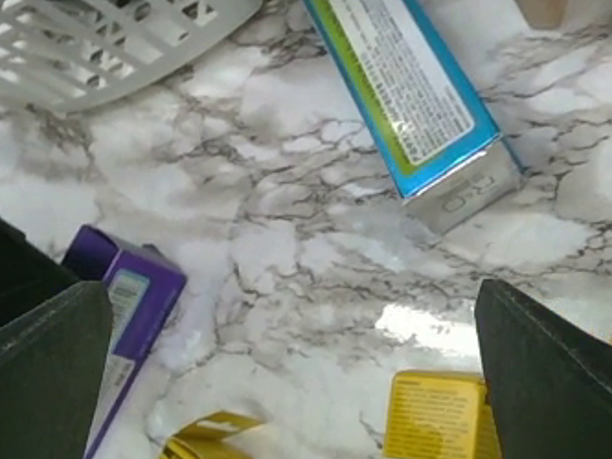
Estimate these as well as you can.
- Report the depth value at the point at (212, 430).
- Looks like 32.9 cm.
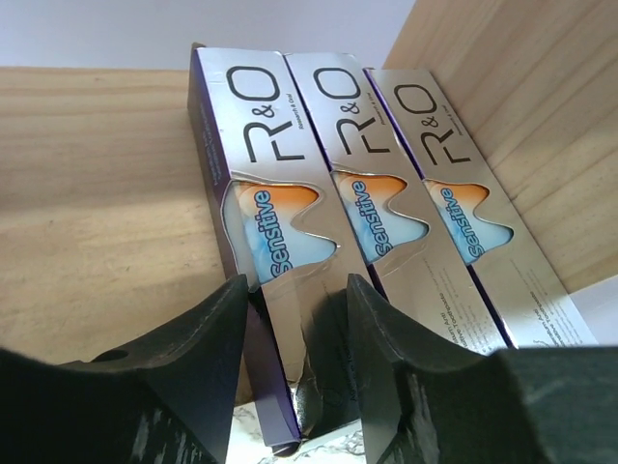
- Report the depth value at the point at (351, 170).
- Looks like 18.1 cm.
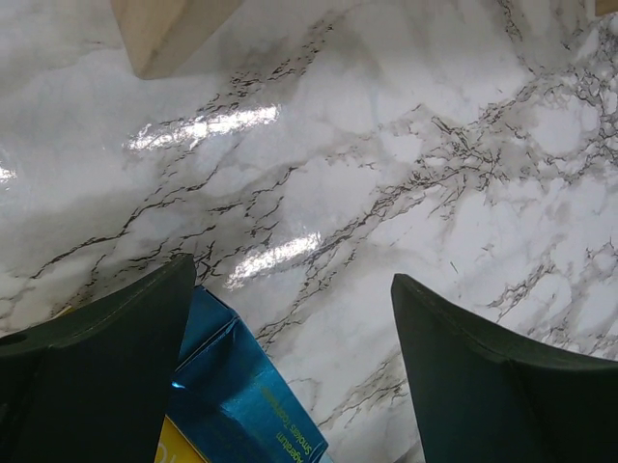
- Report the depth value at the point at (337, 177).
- Looks like 21.1 cm.
